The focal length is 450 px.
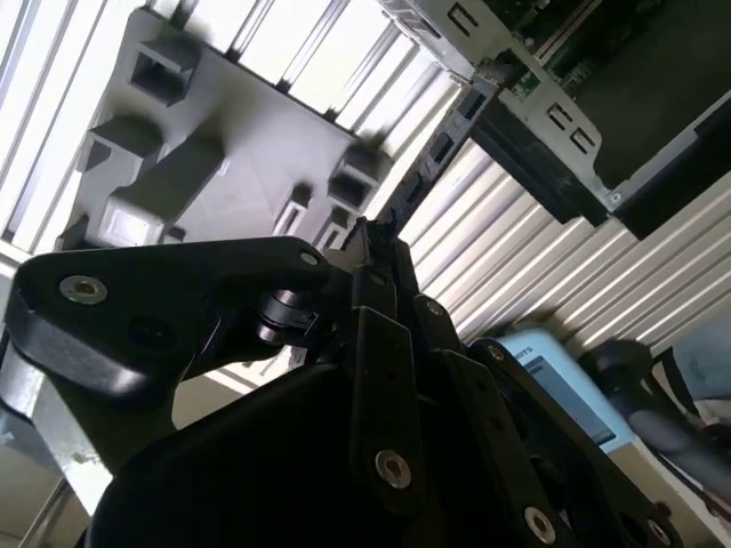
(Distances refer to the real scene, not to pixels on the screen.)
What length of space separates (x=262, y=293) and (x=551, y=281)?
1.232 feet

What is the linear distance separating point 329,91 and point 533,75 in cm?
19.4

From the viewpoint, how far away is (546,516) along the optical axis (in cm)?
6.6

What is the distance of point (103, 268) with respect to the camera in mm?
77

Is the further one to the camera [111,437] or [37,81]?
[37,81]

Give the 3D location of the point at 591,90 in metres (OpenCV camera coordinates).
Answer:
(0.156, -0.125, 0.308)

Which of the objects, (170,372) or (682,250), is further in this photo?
(682,250)

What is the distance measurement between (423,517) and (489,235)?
0.35m

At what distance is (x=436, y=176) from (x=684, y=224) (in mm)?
358

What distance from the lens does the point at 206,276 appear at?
0.09 meters

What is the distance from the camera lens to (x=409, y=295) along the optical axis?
0.416 feet

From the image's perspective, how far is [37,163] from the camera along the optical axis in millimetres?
353

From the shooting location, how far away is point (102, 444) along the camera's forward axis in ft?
0.20

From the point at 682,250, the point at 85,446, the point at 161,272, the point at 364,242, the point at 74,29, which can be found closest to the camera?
the point at 85,446

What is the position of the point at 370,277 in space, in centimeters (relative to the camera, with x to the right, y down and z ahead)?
(0.2, 0.1, 11.8)

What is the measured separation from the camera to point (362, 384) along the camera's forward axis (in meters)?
0.08

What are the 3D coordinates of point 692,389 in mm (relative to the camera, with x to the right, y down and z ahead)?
(616, 219, 838)

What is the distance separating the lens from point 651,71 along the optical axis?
26.7 centimetres

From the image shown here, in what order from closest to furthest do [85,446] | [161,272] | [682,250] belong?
[85,446]
[161,272]
[682,250]

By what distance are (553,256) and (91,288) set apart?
1.298 feet

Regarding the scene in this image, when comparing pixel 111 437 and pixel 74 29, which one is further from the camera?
pixel 74 29

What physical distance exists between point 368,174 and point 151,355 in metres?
0.27

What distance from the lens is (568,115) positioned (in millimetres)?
176
